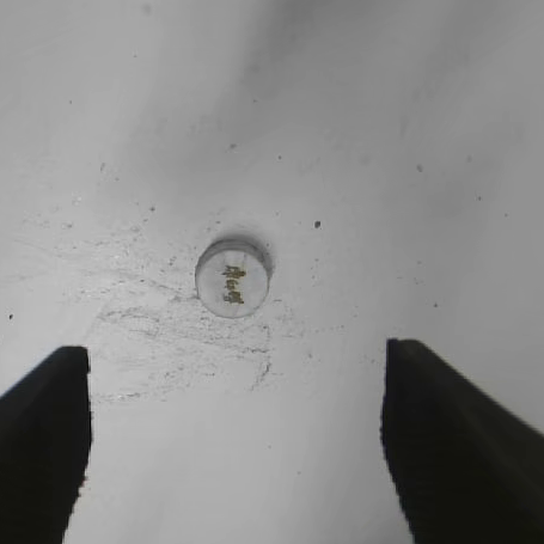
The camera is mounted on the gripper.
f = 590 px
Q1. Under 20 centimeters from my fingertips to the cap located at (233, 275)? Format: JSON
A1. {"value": true}

